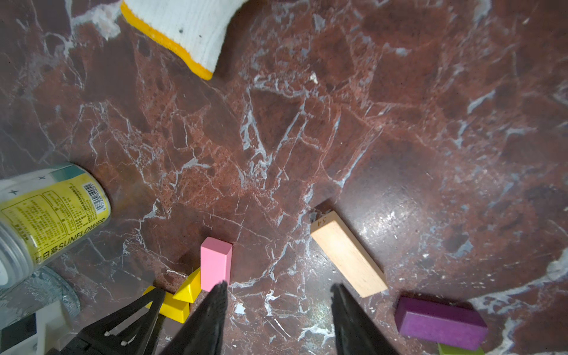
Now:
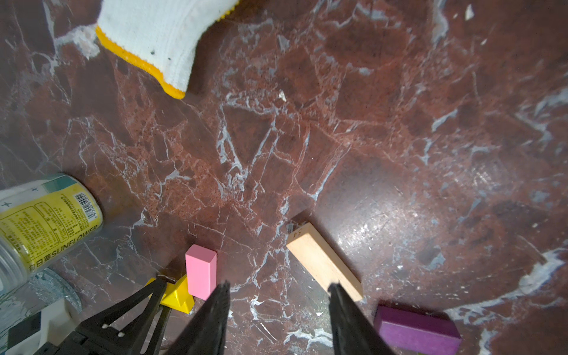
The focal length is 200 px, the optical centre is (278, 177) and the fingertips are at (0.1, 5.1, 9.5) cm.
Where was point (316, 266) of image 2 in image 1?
[341, 256]
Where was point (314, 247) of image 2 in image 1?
[339, 236]
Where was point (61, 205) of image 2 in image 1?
[70, 195]
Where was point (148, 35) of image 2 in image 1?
[178, 12]
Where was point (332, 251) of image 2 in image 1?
[356, 240]
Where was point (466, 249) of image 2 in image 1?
[495, 235]
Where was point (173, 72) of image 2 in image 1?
[202, 51]
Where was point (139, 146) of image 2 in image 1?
[156, 133]
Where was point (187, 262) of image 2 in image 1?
[201, 255]
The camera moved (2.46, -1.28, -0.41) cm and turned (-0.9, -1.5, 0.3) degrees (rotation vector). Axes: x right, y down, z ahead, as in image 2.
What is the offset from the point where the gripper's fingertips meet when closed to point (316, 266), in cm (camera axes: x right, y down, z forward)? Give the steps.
In image 1: (341, 256)
Lens distortion: small
Corrected for the turn = (341, 256) rotated by (0.9, 1.5, -0.3) degrees = (347, 253)
Shift in x = 347 − 316 = 31 px
Pixels from centre = 347 − 278 = 69 px
Depth = (focal length × move right − pixels from centre × move ahead) ÷ shift = (200 × 2.46 − 69 × (-0.41)) ÷ 31 = (492 − (-28.29)) ÷ 31 = 520.29 ÷ 31 = 16.8 cm
Right of the camera ≈ 3.2 cm
Down from the camera ≈ 7.0 cm
Offset = (right, down, depth) − fingertips = (3.2, 7.0, 16.8) − (0.1, 5.1, 9.5) = (3.1, 1.9, 7.3) cm
Would closing now pinch that exact spot? no
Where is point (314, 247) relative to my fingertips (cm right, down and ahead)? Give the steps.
In image 1: (339, 236)
Lens distortion: small
Corrected for the turn = (339, 236) rotated by (0.9, 1.5, -0.3) degrees = (345, 233)
Shift in x = 345 − 314 = 31 px
Pixels from centre = 345 − 278 = 67 px
Depth = (focal length × move right − pixels from centre × move ahead) ÷ shift = (200 × 2.46 − 67 × (-0.41)) ÷ 31 = (492 − (-27.47)) ÷ 31 = 519.47 ÷ 31 = 16.8 cm
Right of the camera ≈ 3.0 cm
Down from the camera ≈ 5.5 cm
Offset = (right, down, depth) − fingertips = (3.0, 5.5, 16.8) − (0.1, 5.1, 9.5) = (2.9, 0.4, 7.3) cm
Would closing now pinch that exact spot? no
